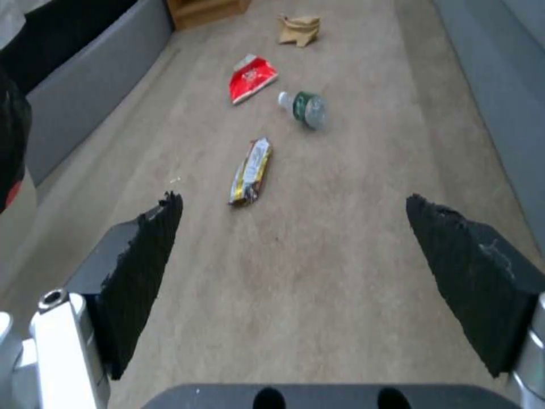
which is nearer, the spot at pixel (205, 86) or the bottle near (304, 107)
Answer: the bottle near (304, 107)
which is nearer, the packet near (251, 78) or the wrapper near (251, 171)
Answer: the wrapper
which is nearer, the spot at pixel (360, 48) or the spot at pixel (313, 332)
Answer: the spot at pixel (313, 332)
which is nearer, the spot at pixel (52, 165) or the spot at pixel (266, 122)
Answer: the spot at pixel (266, 122)
